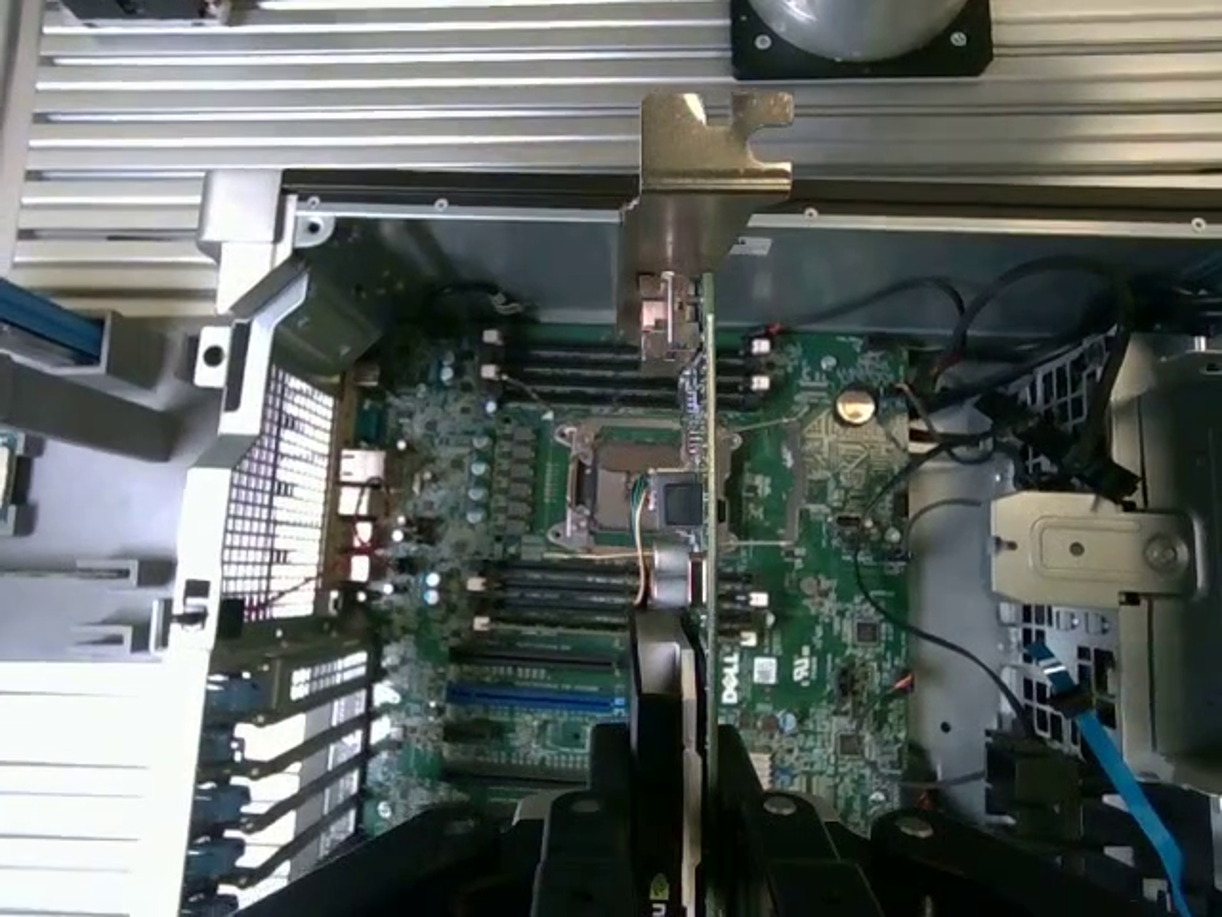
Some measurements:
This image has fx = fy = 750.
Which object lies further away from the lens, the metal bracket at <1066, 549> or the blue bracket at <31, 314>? The blue bracket, I'd say.
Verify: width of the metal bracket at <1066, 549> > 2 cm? yes
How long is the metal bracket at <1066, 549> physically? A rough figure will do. That's around 8 cm.
